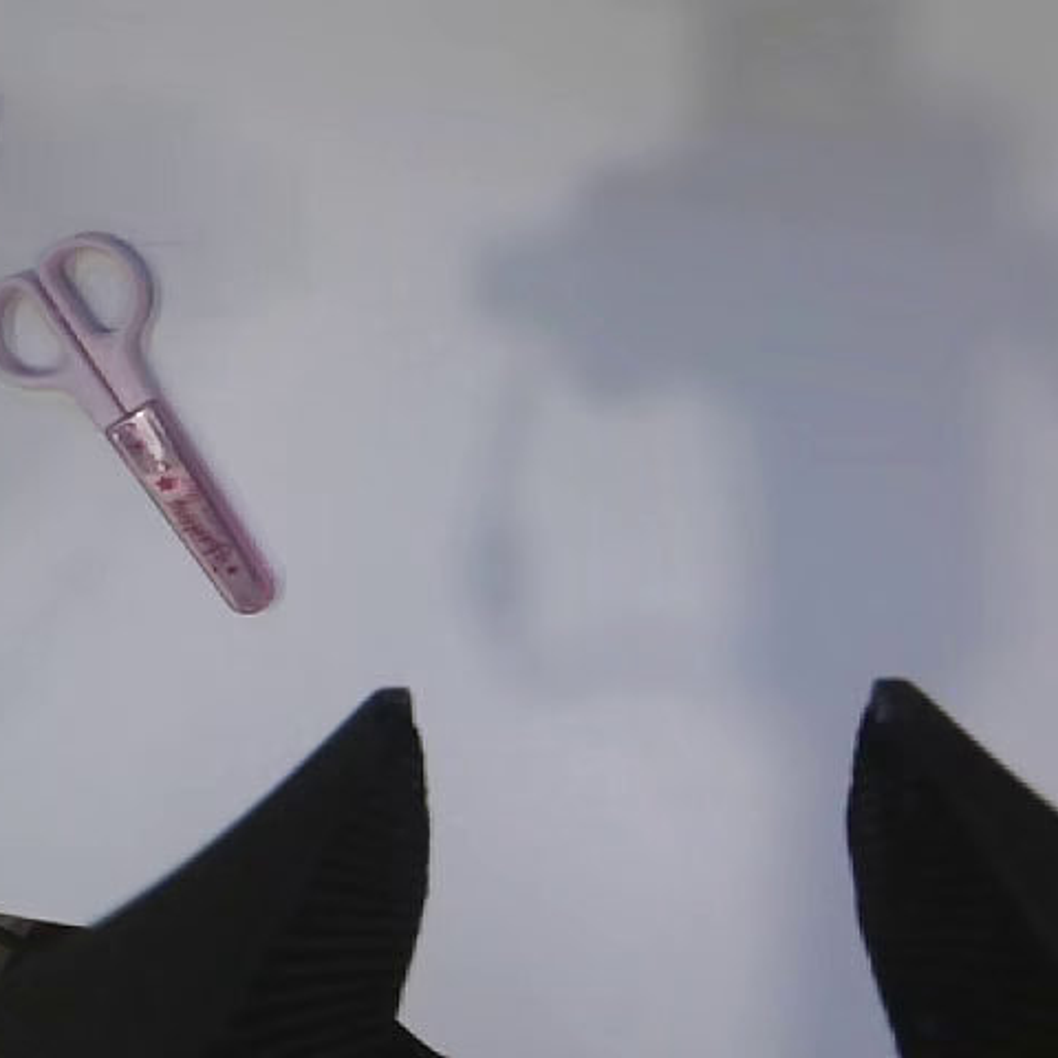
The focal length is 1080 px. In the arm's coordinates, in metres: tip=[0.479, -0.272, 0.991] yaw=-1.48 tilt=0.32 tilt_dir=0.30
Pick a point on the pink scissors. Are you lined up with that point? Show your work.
Pink scissors: pixel (102, 373)
Spot straight below the gripper: (669, 499)
Gap right in the image ≈ -0.168 m
Gap up in the image ≈ 0.037 m
Image right, in the arm's axes = (cos(yaw), sin(yaw)) = (cos(-1.48), sin(-1.48)) = (0.091, -0.996)
Image up, in the arm's axes = (-sin(yaw), cos(yaw)) = (0.996, 0.091)
Move = gap right × image right + gap up × image up = -0.168 × (0.091, -0.996) + 0.037 × (0.996, 0.091) = (0.022, 0.171) m
Goal = tip + move = (0.479, -0.272) + (0.022, 0.171) = (0.501, -0.101) m
Distance to move = √(0.022² + 0.171²) = 0.172 m
Lined up (within 0.02 m)? 0.172 ≥ 0.02, so no
